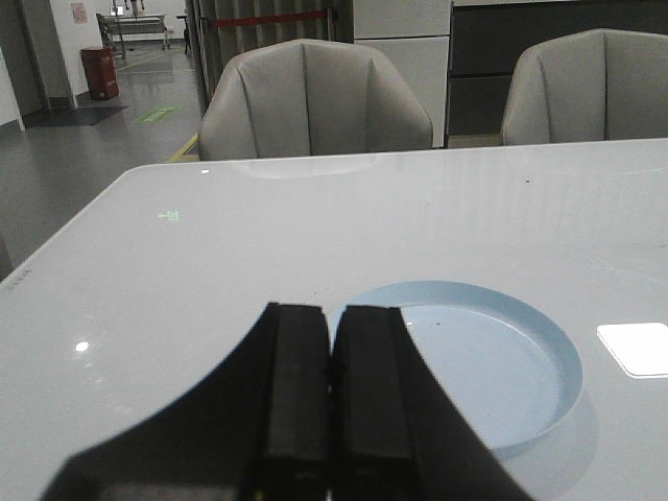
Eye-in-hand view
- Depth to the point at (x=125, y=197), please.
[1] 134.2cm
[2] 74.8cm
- [2]
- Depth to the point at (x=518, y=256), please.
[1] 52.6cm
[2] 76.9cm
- [1]
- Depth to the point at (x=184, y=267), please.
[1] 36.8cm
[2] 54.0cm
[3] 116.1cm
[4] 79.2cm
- [2]
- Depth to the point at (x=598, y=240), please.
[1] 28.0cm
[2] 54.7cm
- [2]
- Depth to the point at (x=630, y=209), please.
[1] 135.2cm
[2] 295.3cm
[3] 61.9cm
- [3]
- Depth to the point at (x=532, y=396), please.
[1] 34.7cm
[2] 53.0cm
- [1]
